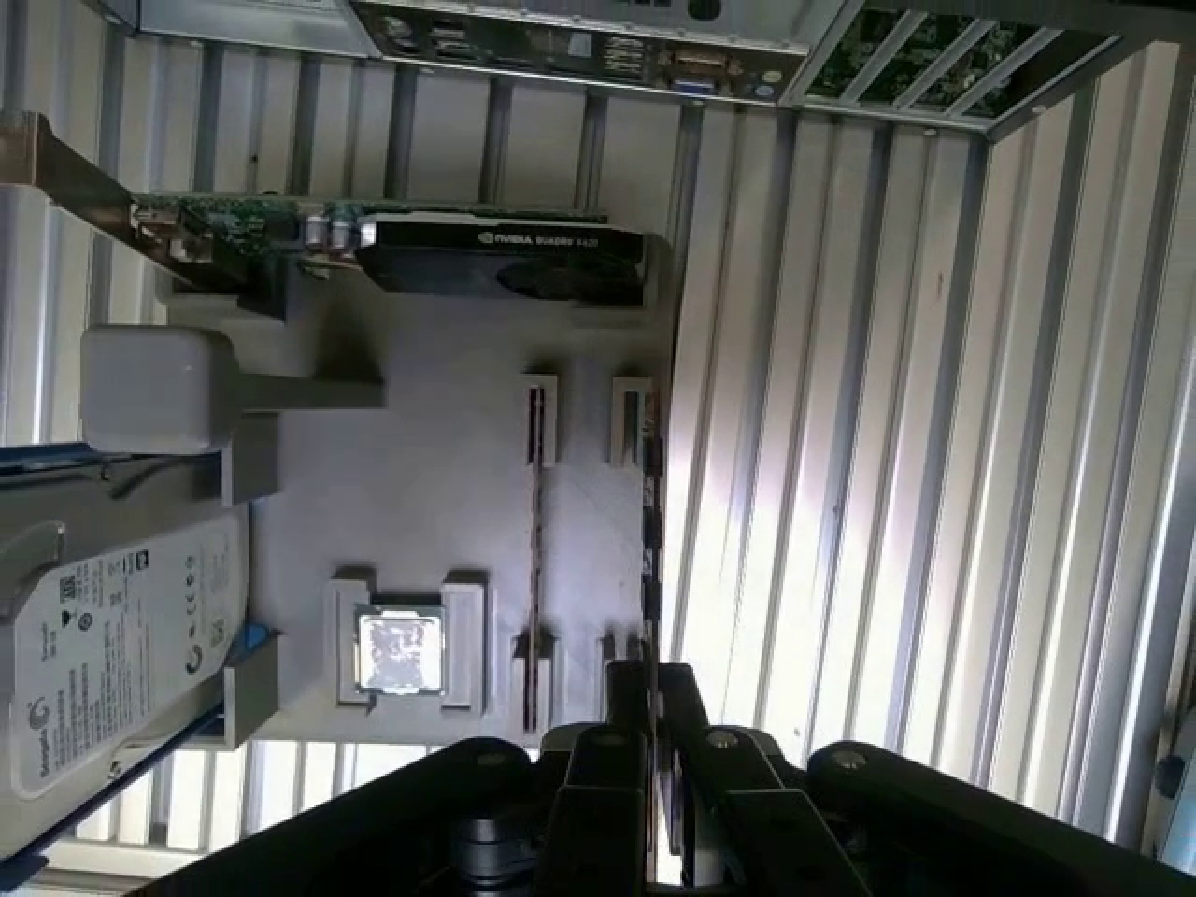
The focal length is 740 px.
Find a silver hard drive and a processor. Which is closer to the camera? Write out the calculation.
Silver hard drive: pixel (111, 656), depth: about 22.1 cm
Processor: pixel (398, 656), depth: about 29.7 cm
Comparison: 22.1 < 29.7
Closer: silver hard drive
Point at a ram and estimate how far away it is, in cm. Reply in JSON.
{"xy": [539, 561], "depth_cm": 30.5}
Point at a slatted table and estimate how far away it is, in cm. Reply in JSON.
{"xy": [937, 468], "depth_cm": 31.0}
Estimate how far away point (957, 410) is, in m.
0.307
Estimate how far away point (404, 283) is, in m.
0.257
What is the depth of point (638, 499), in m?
0.304
